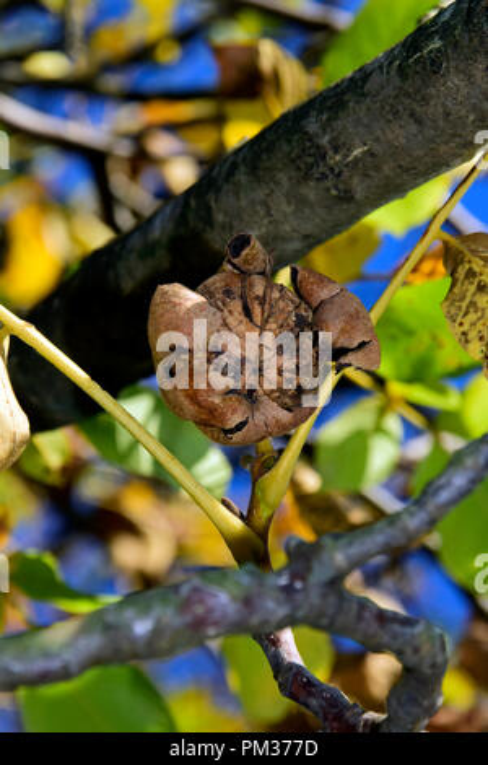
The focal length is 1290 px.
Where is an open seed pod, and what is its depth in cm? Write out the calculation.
Pixel: (238, 332)
Edges: (158, 375), (365, 310)
Span in the image = sqrt((365 - 158)**2 + (375 - 310)**2) = 217 px
True span ~ 5.0 cm
Depth = focal length * true span / span in the image = 1290 * 5.0 / 217 = 29.7 cm
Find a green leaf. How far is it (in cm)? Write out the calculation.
Pixel: (96, 703)
Edges: (20, 707), (165, 702)
Span in the image = sqrt((165 - 20)**2 + (707 - 702)**2) = 145 px
True span ~ 4.4 cm
Depth = focal length * true span / span in the image = 1290 * 4.4 / 145 = 39.1 cm
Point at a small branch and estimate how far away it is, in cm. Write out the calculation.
Pixel: (311, 687)
Edges: (257, 635), (366, 731)
Span in the image = sqrt((366 - 257)**2 + (731 - 635)**2) = 145 px
True span ~ 3.1 cm
Depth = focal length * true span / span in the image = 1290 * 3.1 / 145 = 27.6 cm
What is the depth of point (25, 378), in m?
0.43
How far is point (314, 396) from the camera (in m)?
0.31
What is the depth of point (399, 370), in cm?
44.1
